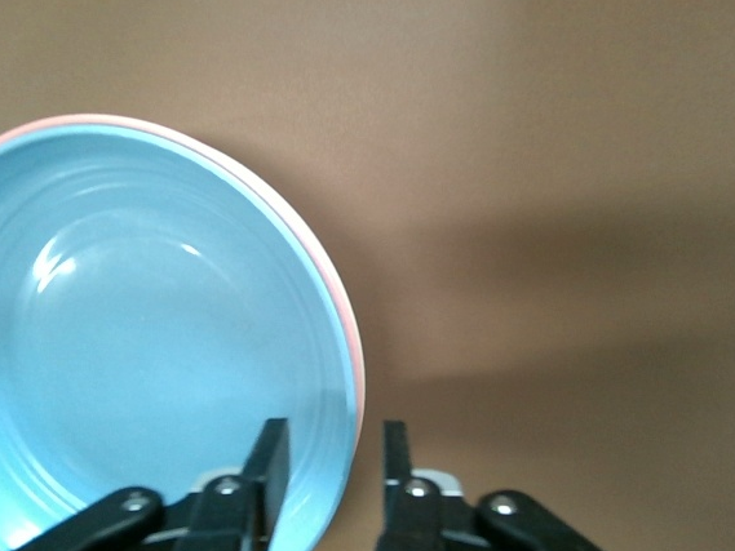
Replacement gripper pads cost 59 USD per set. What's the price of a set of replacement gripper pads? A set costs 59 USD.
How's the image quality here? Slightly soft and grainy, with glare spots.
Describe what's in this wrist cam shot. A shiny round dish with a differently colored rim showing beneath it sits on a plain brown surface, with black gripper fingers at the bottom edge.
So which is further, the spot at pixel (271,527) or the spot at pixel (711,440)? Of the spot at pixel (271,527) and the spot at pixel (711,440), the one farther from the camera is the spot at pixel (711,440).
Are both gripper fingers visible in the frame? Yes, both are visible.
